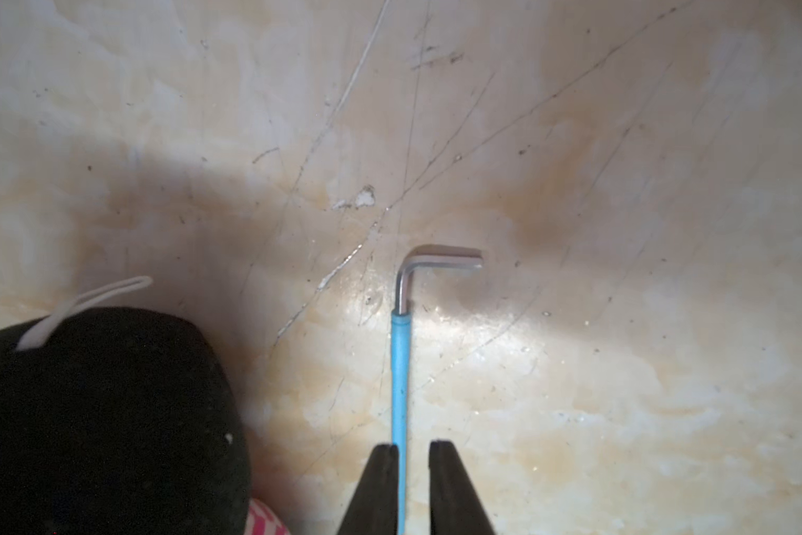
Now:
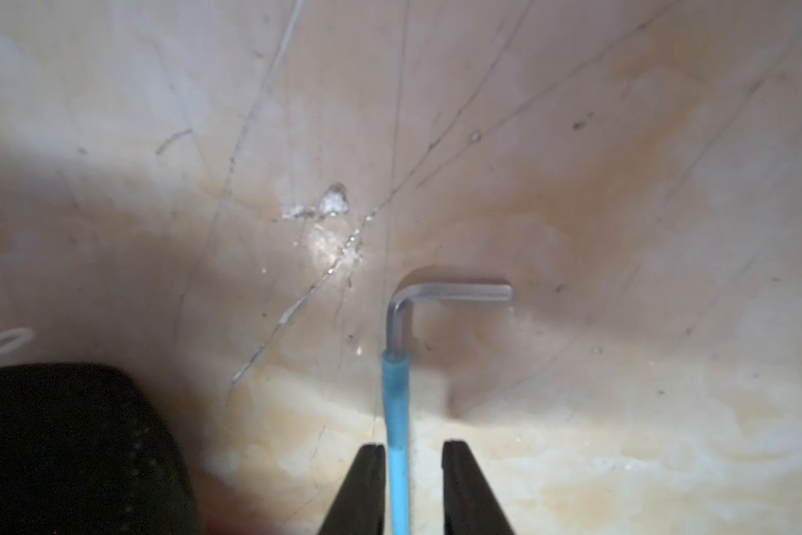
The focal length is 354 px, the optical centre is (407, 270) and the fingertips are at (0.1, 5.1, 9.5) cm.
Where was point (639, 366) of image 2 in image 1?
[578, 327]
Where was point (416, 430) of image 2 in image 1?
[414, 382]
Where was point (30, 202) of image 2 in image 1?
[160, 192]
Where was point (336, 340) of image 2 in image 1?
[358, 301]
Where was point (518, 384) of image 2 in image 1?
[491, 341]
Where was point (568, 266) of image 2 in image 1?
[522, 247]
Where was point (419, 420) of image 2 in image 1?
[416, 372]
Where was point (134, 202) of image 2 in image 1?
[231, 194]
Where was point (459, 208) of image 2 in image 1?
[448, 203]
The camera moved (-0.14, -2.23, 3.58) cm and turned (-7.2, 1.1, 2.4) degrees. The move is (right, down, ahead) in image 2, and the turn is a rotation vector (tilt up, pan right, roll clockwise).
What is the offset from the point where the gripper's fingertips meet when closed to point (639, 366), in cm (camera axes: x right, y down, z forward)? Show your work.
Same point in image 1: (578, 327)
Lens distortion: small
Corrected for the turn = (578, 327) rotated by (7.2, -1.1, -2.4) degrees = (569, 275)
Parallax in y = 275 − 366 = -91 px
Pixels from centre = 275 − 270 = 5 px
Depth = (focal length × move down − pixels from centre × move ahead) / parallax = (354 × (-2.23) − 5 × 3.58) / (-91) = (-789.42 − 17.9) / (-91) = -807.32 / (-91) = 8.9 cm
Right of the camera = (x − centre x) × depth / focal length = (639 − 407) × 8.9 / 354 = 5.8 cm
Down from the camera = (y − centre y) × depth / focal length = (366 − 270) × 8.9 / 354 = 2.4 cm
Offset = (right, down, depth) − fingertips = (5.8, 2.4, 8.9) − (0.1, 5.1, 9.5) = (5.7, -2.7, -0.6) cm
Is that point where the fingertips would close? no
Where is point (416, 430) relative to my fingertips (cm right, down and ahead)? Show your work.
Same point in image 1: (414, 382)
Lens distortion: small
Corrected for the turn = (414, 382) rotated by (7.2, -1.1, -2.4) degrees = (411, 334)
Parallax in y = 334 − 430 = -96 px
Pixels from centre = 334 − 270 = 64 px
Depth = (focal length × move down − pixels from centre × move ahead) / parallax = (354 × (-2.23) − 64 × 3.58) / (-96) = (-789.42 − 229.12) / (-96) = -1018.54 / (-96) = 10.6 cm
Right of the camera ≈ 0.3 cm
Down from the camera ≈ 4.5 cm
Offset = (right, down, depth) − fingertips = (0.3, 4.5, 10.6) − (0.1, 5.1, 9.5) = (0.2, -0.6, 1.1) cm
Is that point where the fingertips would close? maybe
